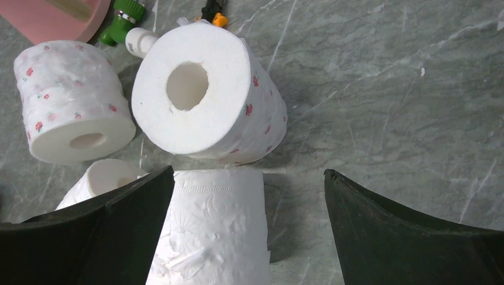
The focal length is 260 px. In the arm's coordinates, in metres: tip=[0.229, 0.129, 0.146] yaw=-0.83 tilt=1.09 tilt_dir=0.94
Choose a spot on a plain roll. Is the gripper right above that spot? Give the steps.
Plain roll: pixel (212, 252)
Spot straight below the gripper: (299, 180)
Offset right in the picture ≈ -0.046 m
Offset up in the picture ≈ -0.056 m
Picture right, in the arm's axes = (cos(yaw), sin(yaw)) = (cos(-0.83), sin(-0.83)) = (0.675, -0.738)
Picture up, in the arm's axes = (-sin(yaw), cos(yaw)) = (0.738, 0.675)
Move = offset right · picture right + offset up · picture up = -0.046 · (0.675, -0.738) + (-0.056) · (0.738, 0.675) = (-0.072, -0.004) m
Target = tip + move = (0.229, 0.129) + (-0.072, -0.004) = (0.157, 0.125) m
Length of the move = √((-0.072)² + (-0.004)²) = 0.072 m
Lined up (within 0.02 m)? 0.072 ≥ 0.02, so no
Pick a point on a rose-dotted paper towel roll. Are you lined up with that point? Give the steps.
Rose-dotted paper towel roll: pixel (79, 127)
Spot straight below the gripper: (299, 180)
Offset right in the picture ≈ -0.223 m
Offset up in the picture ≈ 0.057 m
Picture right, in the arm's axes = (cos(yaw), sin(yaw)) = (cos(-0.83), sin(-0.83)) = (0.675, -0.738)
Picture up, in the arm's axes = (-sin(yaw), cos(yaw)) = (0.738, 0.675)
Move = offset right · picture right + offset up · picture up = -0.223 · (0.675, -0.738) + 0.057 · (0.738, 0.675) = (-0.108, 0.203) m
Target = tip + move = (0.229, 0.129) + (-0.108, 0.203) = (0.121, 0.332) m
Length of the move = √((-0.108)² + 0.203²) = 0.230 m
Lined up (within 0.02 m)? 0.230 ≥ 0.02, so no
